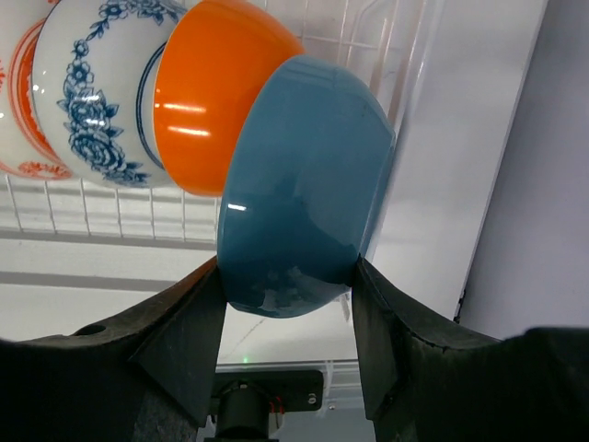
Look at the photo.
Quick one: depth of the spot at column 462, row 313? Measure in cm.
46.7 centimetres

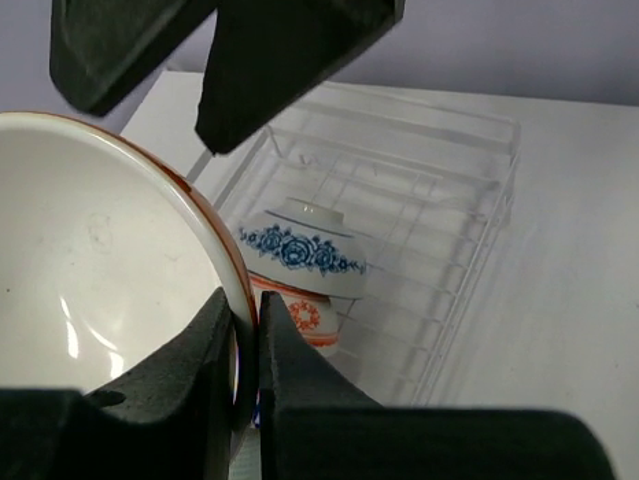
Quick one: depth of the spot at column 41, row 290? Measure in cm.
16.4 centimetres

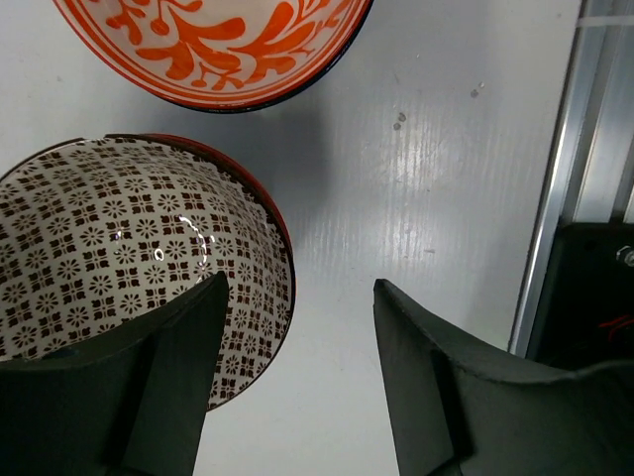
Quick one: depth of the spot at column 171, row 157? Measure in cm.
14.8 centimetres

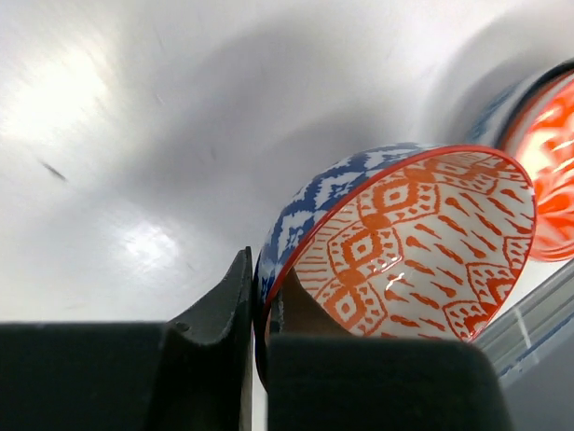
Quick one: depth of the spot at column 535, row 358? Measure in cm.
37.4 centimetres

